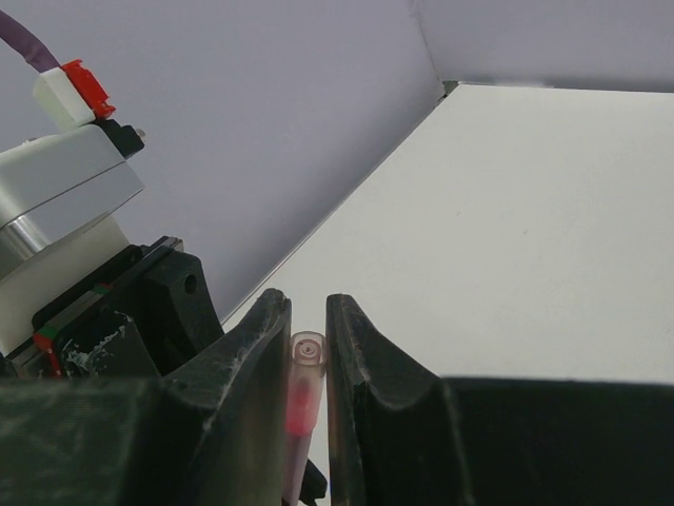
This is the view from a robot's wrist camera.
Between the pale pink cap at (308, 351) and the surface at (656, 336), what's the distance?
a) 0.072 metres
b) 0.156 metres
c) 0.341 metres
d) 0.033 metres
c

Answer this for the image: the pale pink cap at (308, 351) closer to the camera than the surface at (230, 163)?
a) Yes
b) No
a

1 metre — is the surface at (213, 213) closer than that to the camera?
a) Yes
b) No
a

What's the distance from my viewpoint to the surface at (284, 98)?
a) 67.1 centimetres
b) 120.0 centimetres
a

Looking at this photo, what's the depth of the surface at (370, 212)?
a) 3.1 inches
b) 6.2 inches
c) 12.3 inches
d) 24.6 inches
d

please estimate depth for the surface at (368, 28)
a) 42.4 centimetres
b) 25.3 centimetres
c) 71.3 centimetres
c

